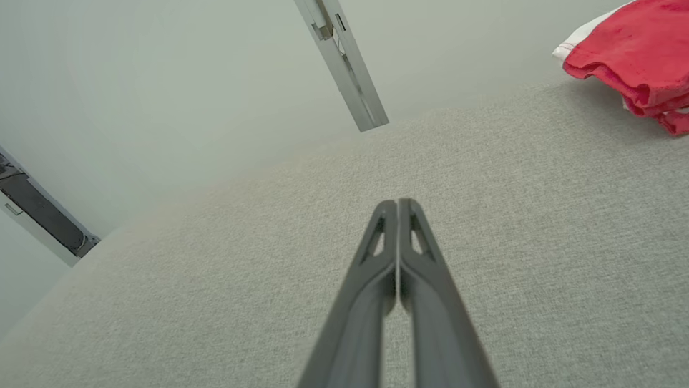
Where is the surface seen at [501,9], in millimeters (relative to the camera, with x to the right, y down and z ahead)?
(306, -362, 647)

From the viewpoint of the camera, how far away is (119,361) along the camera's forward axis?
340 millimetres

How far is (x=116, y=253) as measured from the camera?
568 millimetres

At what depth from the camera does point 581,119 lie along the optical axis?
297mm

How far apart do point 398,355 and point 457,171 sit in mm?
172

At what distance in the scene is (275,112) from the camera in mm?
876

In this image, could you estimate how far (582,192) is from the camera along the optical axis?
234 millimetres

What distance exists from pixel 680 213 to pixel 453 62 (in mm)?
611

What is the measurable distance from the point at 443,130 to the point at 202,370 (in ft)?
1.055

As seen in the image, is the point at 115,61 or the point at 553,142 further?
the point at 115,61

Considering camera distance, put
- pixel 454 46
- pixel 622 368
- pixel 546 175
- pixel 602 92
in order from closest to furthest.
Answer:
1. pixel 622 368
2. pixel 546 175
3. pixel 602 92
4. pixel 454 46

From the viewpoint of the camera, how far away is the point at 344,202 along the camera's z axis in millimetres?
362

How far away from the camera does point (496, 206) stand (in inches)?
10.28

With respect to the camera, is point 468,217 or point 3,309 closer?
point 468,217

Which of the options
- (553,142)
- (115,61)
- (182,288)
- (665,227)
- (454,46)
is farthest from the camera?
(115,61)

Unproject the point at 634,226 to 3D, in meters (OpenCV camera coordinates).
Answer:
(0.179, 0.021, 0.198)

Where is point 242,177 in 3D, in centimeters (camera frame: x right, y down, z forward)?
(-15.7, -2.5, 57.2)

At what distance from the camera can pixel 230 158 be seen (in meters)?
0.980

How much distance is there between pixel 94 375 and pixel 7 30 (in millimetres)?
938

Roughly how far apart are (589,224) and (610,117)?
5.25 inches

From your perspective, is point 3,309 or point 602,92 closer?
point 602,92

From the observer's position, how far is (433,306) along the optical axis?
0.069 m

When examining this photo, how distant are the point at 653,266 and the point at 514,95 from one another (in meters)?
0.275
